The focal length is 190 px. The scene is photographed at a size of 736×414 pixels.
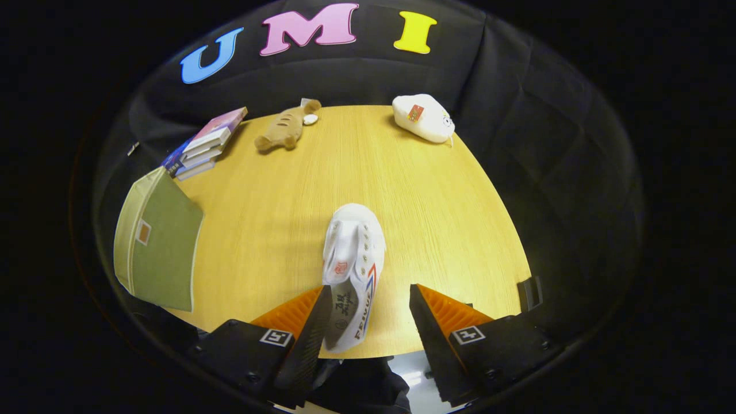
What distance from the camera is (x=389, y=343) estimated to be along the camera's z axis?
214mm

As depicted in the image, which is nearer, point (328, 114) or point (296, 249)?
point (296, 249)

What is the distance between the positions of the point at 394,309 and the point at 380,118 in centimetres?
60.6

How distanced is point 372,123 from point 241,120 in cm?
44.9

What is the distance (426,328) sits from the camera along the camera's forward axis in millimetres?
91

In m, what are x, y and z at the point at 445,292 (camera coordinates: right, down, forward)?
(0.116, 0.144, 0.261)

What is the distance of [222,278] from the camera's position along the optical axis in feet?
0.81

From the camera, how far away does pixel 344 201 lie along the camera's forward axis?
13.92 inches

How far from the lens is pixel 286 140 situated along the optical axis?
1.372ft

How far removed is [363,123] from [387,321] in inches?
22.93

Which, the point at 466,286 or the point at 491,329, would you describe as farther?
the point at 466,286

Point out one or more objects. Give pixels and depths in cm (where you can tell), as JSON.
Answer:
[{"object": "wooden table", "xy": [437, 219], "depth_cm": 34.0}, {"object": "brown plush toy", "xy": [286, 127], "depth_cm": 41.2}, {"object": "green fabric storage box", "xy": [158, 244]}, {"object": "white plush toy", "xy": [425, 118], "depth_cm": 39.4}, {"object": "white canvas shoe", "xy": [352, 253]}]

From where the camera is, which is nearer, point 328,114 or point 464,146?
point 464,146

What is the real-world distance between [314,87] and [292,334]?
804 millimetres

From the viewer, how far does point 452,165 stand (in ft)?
1.42

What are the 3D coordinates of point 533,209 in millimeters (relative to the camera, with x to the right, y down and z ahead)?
(680, -23, 587)

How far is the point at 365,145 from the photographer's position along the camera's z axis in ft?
1.49

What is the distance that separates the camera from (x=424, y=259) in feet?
0.96
